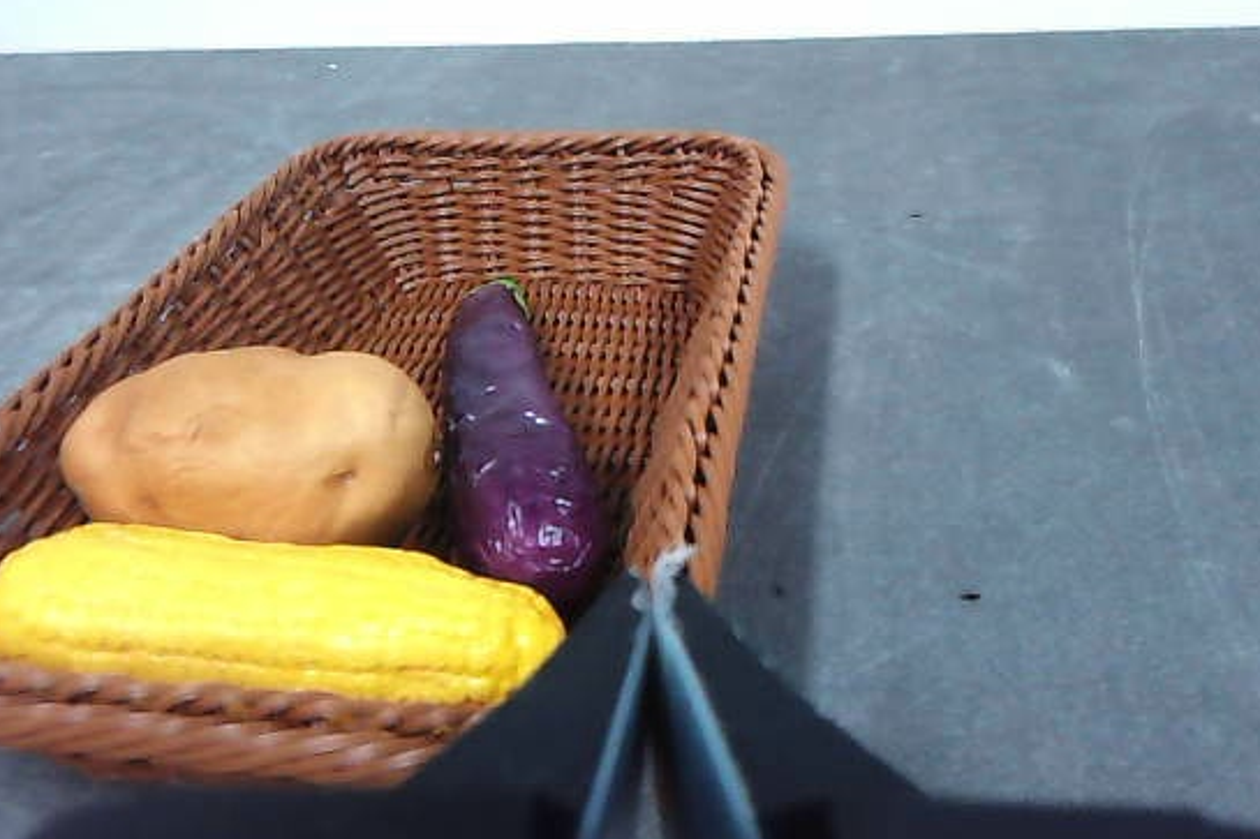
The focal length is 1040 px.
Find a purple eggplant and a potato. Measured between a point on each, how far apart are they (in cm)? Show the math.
Purple eggplant: at (521, 456), depth: about 26.0 cm
Potato: at (250, 442), depth: about 24.9 cm
Difference in the image plane: about 6.3 cm
Depth difference = 26.0 - 24.9 = 1.1 cm
Total distance = sqrt(difference in the image plane^2 + depth difference^2) = sqrt(6.3^2 + 1.1^2) = 6.4 cm
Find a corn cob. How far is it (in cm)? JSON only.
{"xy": [267, 615], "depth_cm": 22.5}
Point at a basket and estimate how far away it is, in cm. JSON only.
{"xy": [604, 234], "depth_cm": 41.1}
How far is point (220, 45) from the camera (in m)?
0.750
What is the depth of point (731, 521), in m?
0.318
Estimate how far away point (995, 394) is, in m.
0.365
